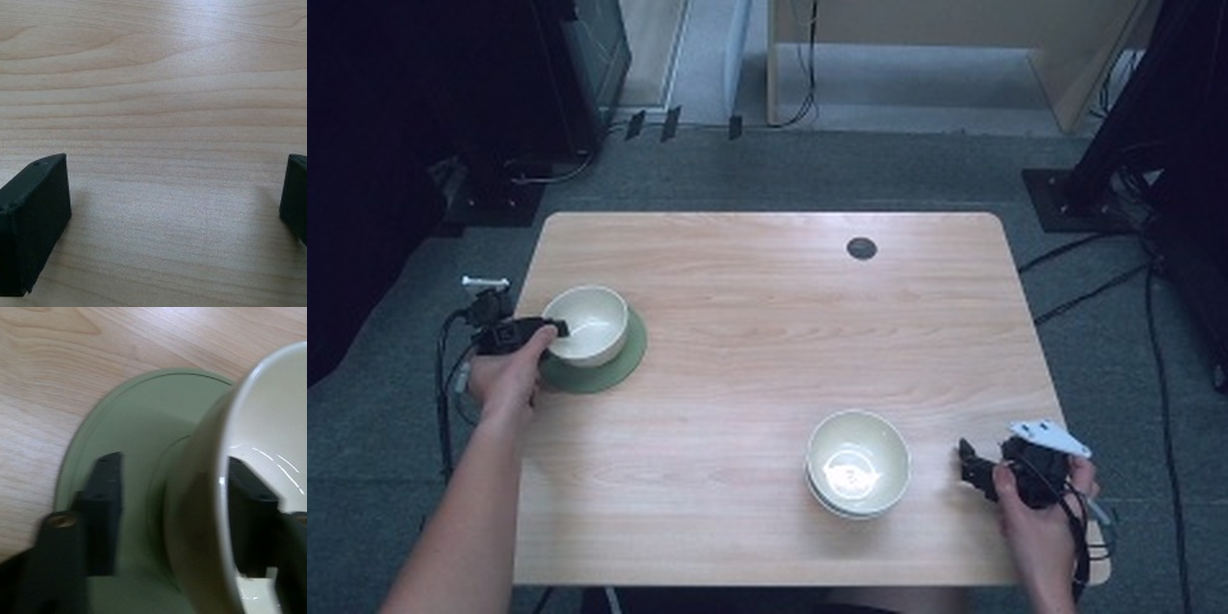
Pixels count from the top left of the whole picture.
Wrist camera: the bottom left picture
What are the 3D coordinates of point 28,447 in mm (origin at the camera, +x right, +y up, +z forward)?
(-52, 6, 114)

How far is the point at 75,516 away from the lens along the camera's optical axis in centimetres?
7.1

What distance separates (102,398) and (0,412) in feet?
0.148

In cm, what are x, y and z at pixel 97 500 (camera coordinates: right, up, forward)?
(-1.5, -1.1, 7.2)

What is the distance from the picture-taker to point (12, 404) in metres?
0.114

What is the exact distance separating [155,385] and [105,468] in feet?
0.225

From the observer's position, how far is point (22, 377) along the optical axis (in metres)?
0.119

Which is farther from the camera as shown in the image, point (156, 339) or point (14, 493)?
point (156, 339)

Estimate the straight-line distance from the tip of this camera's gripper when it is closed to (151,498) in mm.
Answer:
18

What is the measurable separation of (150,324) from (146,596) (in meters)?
0.141

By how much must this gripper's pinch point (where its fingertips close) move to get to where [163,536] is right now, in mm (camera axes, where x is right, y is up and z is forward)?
(-1, -27, 12)

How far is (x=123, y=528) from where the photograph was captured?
11.9 cm

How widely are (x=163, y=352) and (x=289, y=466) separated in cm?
9.1

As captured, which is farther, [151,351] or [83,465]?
[151,351]

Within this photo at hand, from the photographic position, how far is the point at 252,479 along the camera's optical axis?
0.082 meters

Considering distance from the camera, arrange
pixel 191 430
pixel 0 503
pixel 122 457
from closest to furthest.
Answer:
pixel 0 503 < pixel 122 457 < pixel 191 430

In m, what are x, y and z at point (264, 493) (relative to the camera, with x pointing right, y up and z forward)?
(0.029, -0.009, 0.074)

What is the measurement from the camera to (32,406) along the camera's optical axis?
0.118 meters

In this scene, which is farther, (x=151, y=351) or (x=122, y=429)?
(x=151, y=351)

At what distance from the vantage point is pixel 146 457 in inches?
5.18

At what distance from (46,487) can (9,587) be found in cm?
5.8

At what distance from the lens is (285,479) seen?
144 mm

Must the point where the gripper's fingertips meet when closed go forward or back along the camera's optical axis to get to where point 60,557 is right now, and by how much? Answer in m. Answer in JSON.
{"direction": "back", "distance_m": 0.057}

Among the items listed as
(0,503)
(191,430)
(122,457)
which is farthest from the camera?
(191,430)

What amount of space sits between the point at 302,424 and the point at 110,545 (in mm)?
101

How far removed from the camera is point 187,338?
167mm

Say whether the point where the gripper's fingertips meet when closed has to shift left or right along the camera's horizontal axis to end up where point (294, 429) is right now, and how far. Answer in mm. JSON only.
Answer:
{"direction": "right", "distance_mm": 59}
